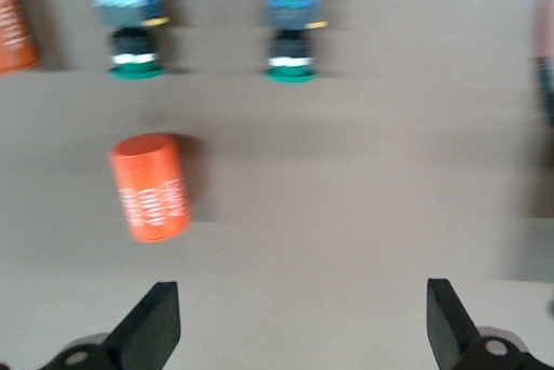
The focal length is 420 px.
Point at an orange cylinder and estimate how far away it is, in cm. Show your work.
Position in the image: (146, 166)
Edge pixels: (140, 136), (161, 240)
Apparent size = sqrt((161 - 140)^2 + (240 - 136)^2) = 106 px
True size: about 8.8 cm
Distance from the camera = focal length * true size / apparent size = 420 * 8.8 / 106 = 34.9 cm
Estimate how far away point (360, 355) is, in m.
0.45
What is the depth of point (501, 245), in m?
0.38
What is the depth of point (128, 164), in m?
0.32
